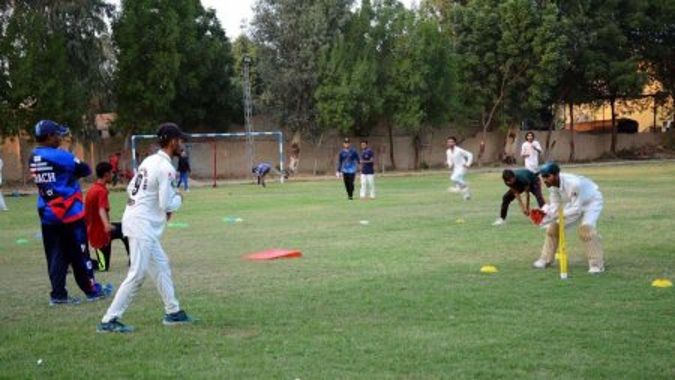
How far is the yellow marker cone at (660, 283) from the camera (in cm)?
901.6
